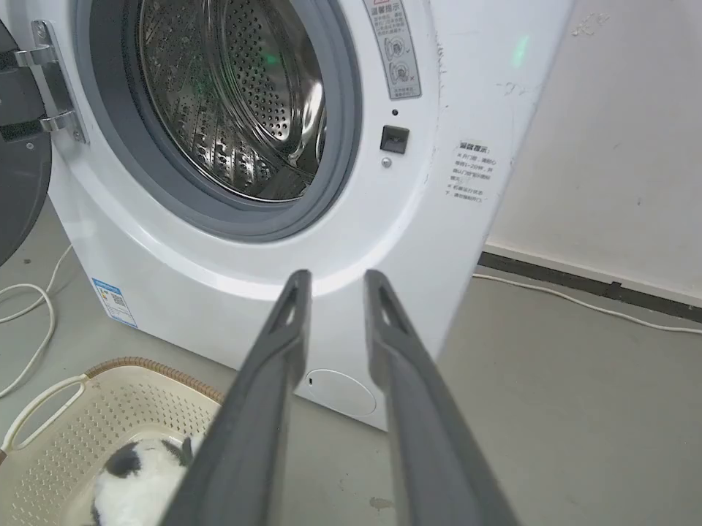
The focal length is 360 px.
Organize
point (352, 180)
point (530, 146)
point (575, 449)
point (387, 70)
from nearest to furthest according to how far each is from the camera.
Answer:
point (387, 70)
point (352, 180)
point (575, 449)
point (530, 146)

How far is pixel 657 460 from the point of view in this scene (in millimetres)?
595

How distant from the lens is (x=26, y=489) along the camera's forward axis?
382 millimetres

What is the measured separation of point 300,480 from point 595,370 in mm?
607

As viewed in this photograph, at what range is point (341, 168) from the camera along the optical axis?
0.340 meters

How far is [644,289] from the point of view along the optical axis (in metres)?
0.829

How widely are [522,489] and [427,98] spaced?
0.582 metres

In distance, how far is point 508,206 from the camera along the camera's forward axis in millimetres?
839

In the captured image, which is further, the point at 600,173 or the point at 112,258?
the point at 600,173

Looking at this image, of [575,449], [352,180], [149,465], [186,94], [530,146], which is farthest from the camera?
[530,146]

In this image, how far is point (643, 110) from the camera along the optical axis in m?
0.652

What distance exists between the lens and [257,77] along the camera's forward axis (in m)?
0.607

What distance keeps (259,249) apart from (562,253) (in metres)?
0.741

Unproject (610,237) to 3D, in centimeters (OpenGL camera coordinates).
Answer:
(56.6, 5.7, -80.1)

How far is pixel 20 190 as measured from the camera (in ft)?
1.316

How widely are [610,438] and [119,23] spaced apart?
37.10 inches

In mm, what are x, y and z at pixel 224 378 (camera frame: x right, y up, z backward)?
(-229, -208, -632)

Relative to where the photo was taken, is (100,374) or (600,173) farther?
(600,173)

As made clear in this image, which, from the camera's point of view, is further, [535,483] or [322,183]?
[535,483]

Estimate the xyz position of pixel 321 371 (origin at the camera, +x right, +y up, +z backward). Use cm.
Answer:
(-4.4, -15.9, -52.3)

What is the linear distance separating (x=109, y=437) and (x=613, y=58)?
40.48 inches

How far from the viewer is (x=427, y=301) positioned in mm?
373

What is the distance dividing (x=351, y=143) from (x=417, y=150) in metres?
0.059
